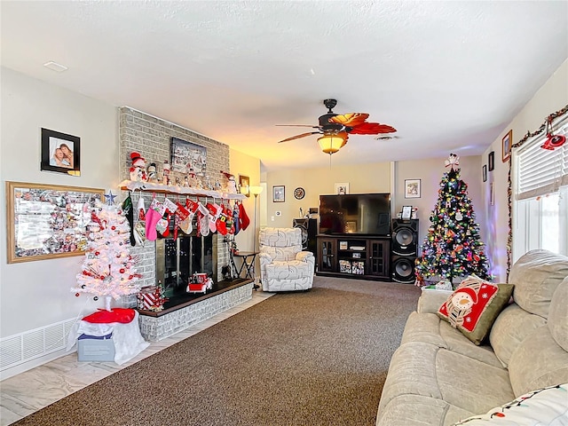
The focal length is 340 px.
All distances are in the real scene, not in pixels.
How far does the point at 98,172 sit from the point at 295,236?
361 cm

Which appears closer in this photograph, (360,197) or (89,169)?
(89,169)

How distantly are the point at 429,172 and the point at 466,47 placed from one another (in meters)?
4.76

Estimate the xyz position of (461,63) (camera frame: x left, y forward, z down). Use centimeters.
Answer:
(-130, 247, -110)

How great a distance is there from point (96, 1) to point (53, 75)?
134 cm

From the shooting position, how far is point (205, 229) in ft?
14.9

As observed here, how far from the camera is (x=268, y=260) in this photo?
560 cm

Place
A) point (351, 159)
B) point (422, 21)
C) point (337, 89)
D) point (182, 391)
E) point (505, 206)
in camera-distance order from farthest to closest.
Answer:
point (351, 159)
point (505, 206)
point (337, 89)
point (182, 391)
point (422, 21)

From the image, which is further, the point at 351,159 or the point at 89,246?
the point at 351,159

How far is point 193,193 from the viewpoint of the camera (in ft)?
13.9

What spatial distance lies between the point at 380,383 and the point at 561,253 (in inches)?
75.1

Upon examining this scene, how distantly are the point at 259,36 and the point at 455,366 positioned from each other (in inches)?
85.7

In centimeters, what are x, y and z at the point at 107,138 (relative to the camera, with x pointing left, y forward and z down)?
(182, 347, -78)

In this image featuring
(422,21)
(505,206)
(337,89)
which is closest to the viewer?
(422,21)

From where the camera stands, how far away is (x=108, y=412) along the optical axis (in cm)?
212

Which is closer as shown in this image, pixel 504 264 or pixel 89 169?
pixel 89 169

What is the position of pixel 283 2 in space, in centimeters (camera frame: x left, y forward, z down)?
(0, 176, -111)

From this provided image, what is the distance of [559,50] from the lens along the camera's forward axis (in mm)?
2270

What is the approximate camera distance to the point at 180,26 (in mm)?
1988

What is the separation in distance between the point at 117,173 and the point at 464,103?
364 centimetres

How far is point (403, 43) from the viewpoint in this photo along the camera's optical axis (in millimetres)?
2201

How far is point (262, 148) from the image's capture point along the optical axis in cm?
544

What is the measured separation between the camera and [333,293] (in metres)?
5.41
